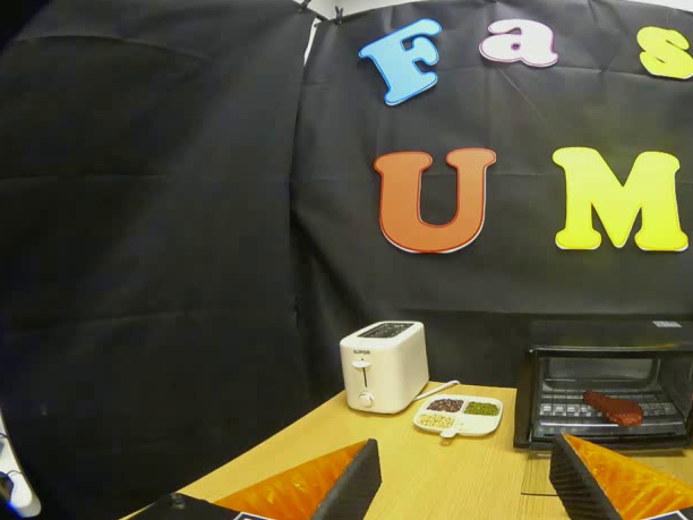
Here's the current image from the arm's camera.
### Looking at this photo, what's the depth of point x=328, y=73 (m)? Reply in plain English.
About 0.914 meters.

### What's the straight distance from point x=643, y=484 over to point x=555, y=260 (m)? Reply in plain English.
Close to 0.748 meters.

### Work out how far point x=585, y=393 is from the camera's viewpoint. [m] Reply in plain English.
Looks like 0.465 meters.

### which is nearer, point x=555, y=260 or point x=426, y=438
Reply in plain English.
I'd say point x=426, y=438.

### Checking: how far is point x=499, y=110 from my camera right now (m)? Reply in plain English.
Estimated at 0.794 meters.

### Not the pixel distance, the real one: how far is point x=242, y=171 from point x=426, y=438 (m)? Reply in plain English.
I get 0.714 meters.

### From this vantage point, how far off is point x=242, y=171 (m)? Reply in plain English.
That's 0.790 meters.

